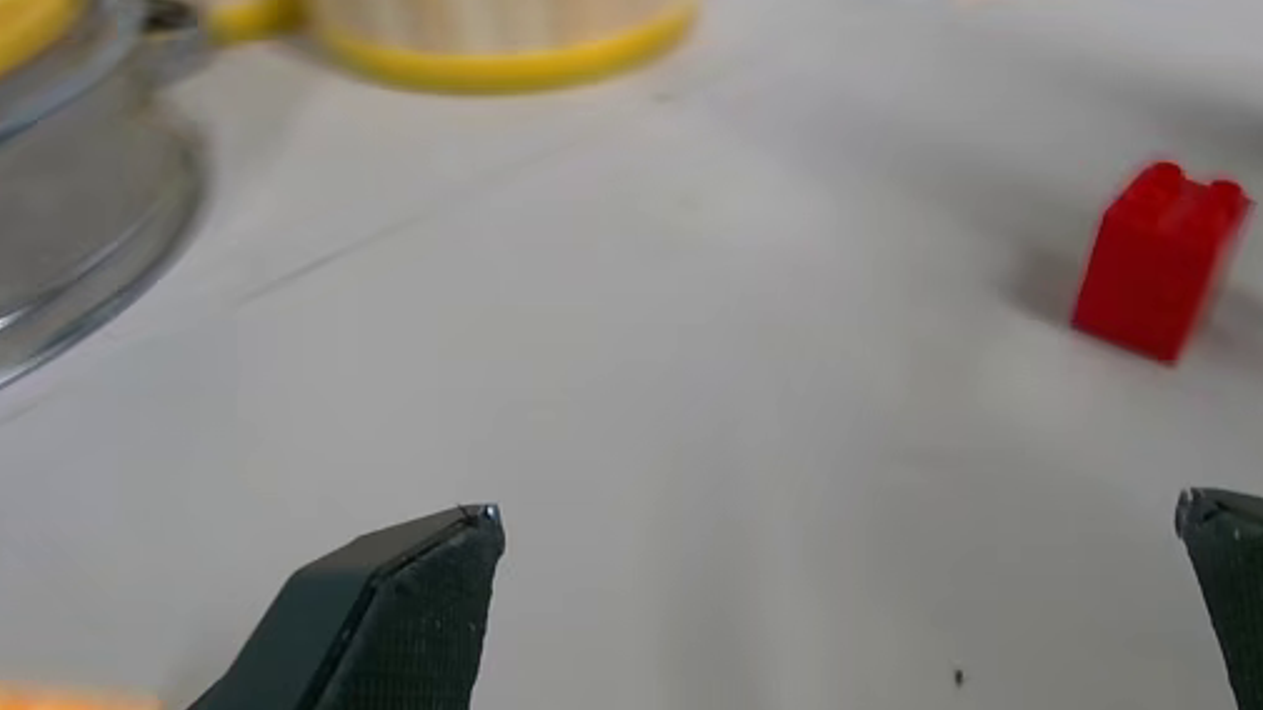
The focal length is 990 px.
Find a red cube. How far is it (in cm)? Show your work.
Location: (1159, 256)
Endpoints: (1119, 346), (1190, 177)
Span in the image = √((1190 - 1119)² + (346 - 177)²) = 183 px
Physical span ≈ 4.8 cm
Depth = focal length × physical span / span in the image = 990 × 4.8 / 183 = 26.0 cm
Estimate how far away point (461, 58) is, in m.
0.39
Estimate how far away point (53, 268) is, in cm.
27.3
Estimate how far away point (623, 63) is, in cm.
41.9
